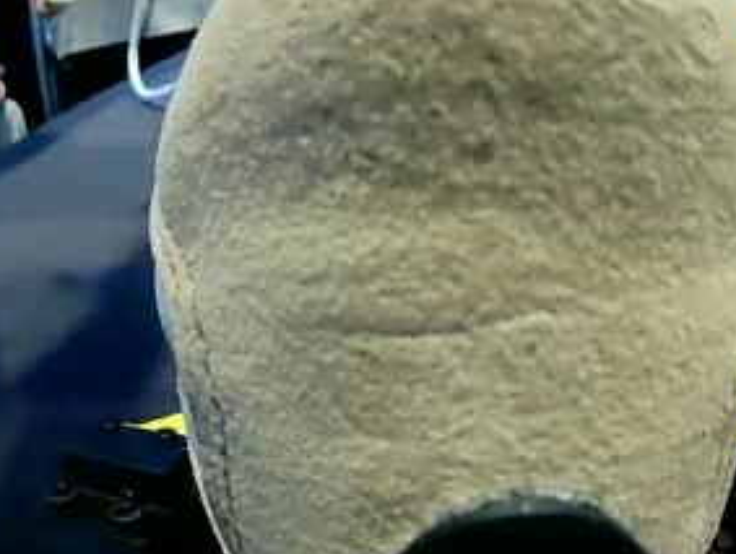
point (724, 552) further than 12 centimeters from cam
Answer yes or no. No
